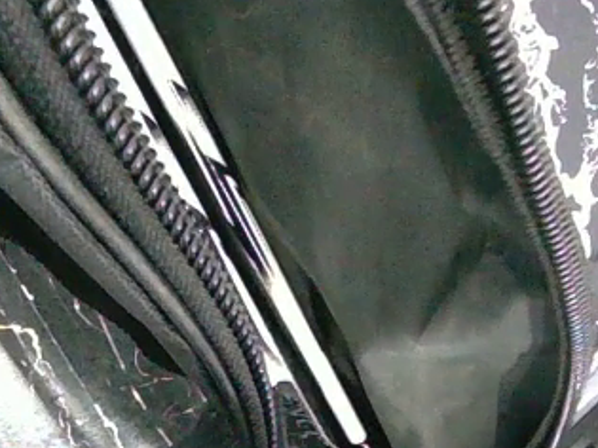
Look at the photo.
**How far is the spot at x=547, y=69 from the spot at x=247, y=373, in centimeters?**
approximately 31.4 centimeters

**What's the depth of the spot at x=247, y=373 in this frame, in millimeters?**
approximately 99 millimeters

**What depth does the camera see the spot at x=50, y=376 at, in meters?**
approximately 0.254 meters

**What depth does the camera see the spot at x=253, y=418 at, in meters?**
approximately 0.100 meters

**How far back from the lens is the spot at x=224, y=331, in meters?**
approximately 0.095 meters

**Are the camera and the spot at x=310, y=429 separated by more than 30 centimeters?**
no

